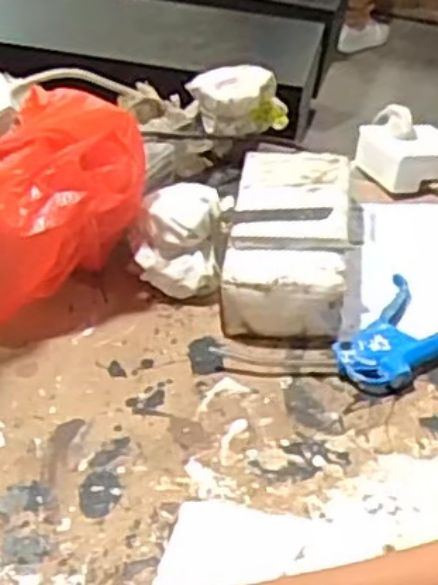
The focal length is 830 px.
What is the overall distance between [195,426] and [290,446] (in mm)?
73

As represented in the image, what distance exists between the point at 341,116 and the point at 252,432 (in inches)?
64.92

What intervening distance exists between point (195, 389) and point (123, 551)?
15.3cm

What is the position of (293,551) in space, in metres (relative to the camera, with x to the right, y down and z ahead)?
(0.039, 0.134, 0.421)

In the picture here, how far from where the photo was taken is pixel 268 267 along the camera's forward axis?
66.2cm

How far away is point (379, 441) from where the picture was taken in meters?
0.596

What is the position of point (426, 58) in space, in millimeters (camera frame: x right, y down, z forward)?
(556, -622, 2363)

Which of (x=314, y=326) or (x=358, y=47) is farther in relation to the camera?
(x=358, y=47)

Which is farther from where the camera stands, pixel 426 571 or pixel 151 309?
pixel 151 309

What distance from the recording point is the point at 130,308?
2.362 ft

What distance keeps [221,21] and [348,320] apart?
953 mm

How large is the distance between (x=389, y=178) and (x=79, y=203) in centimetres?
31.9

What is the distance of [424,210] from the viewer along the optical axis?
808 millimetres

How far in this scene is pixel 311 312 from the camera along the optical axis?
0.658 m

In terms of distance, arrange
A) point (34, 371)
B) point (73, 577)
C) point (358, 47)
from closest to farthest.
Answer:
point (73, 577) < point (34, 371) < point (358, 47)

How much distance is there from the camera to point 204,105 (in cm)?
84.1

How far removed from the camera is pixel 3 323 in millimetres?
698

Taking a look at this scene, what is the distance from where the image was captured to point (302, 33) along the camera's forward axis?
59.21 inches

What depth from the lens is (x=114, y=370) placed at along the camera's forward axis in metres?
0.663

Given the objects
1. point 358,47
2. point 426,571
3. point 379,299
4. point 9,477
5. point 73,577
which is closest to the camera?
point 426,571

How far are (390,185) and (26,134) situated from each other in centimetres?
35.2

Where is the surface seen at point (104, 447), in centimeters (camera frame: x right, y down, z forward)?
(-8.4, 11.3, 60.2)

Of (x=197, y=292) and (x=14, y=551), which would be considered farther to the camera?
(x=197, y=292)
